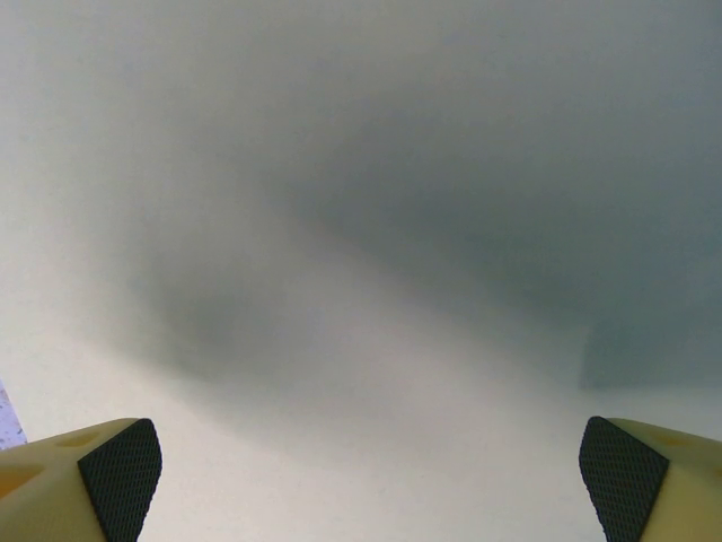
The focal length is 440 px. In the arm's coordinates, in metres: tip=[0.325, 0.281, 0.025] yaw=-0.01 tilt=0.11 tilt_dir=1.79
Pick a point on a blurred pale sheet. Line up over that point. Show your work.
Blurred pale sheet: at (361, 339)
Going straight down, the gripper lands at: (370, 394)
Offset right in the image ≈ -0.002 m
Offset up in the image ≈ 0.016 m
Image right, in the arm's axes = (cos(yaw), sin(yaw)) = (cos(-0.01), sin(-0.01)) = (1.000, -0.010)
Image up, in the arm's axes = (-sin(yaw), cos(yaw)) = (0.010, 1.000)
Move = offset right · image right + offset up · image up = -0.002 · (1.000, -0.010) + 0.016 · (0.010, 1.000) = (-0.002, 0.016) m
Goal = tip + move = (0.325, 0.281) + (-0.002, 0.016) = (0.323, 0.297) m
Distance to move = √((-0.002)² + 0.016²) = 0.016 m
Lined up already (within 0.02 m)? 0.016 < 0.02, so yes
